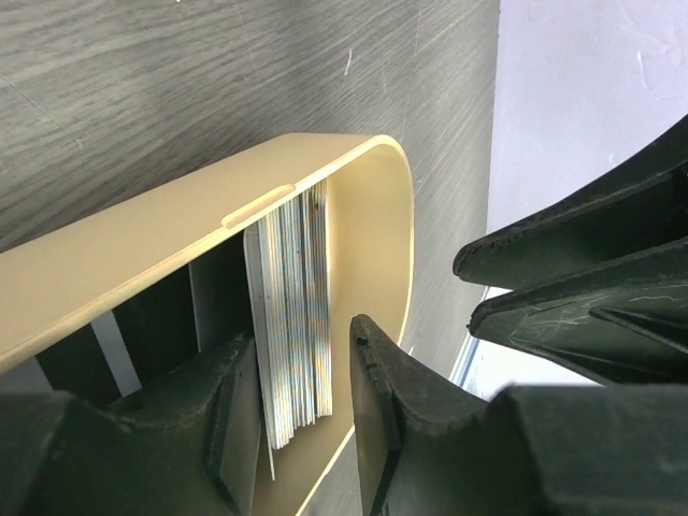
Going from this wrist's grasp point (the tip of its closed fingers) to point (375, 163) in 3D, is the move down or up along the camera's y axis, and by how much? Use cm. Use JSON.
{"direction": "up", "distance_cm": 5.3}

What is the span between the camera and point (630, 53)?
0.459 meters

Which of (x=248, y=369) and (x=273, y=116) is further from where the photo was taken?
(x=273, y=116)

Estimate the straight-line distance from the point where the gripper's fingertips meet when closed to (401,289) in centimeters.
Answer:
6.5

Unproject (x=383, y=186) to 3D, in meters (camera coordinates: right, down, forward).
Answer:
(0.015, -0.028, 0.182)

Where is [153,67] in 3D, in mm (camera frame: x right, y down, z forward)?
(-50, -50, 118)

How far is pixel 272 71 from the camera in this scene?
16.3 centimetres

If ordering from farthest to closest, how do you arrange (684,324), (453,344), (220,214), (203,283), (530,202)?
(530,202), (453,344), (684,324), (203,283), (220,214)

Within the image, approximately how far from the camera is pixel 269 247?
13.5cm

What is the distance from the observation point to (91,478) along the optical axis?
3.7 centimetres

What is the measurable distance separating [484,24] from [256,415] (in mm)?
415

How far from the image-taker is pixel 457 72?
1.198ft

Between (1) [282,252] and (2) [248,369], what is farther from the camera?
(1) [282,252]

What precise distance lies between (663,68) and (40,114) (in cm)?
53.4

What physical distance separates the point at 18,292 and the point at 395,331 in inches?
6.05

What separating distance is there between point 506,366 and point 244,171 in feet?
2.412

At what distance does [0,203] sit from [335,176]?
0.118 m

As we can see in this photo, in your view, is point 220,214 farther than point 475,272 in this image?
No

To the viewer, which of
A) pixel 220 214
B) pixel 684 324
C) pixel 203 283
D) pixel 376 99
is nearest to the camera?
pixel 220 214

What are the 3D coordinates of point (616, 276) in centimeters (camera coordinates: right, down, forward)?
(8.0, 0.6, 14.2)

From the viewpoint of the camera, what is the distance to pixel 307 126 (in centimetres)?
19.0

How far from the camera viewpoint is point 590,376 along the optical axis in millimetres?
163

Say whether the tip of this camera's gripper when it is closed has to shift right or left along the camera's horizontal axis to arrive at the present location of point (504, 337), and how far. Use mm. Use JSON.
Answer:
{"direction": "right", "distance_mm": 65}

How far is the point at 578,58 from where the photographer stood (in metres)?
0.477

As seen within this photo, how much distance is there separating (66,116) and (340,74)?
13.2cm

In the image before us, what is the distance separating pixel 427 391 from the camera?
7.9 cm

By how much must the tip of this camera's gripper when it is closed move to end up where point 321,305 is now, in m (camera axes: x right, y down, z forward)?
(0.004, -0.002, 0.014)
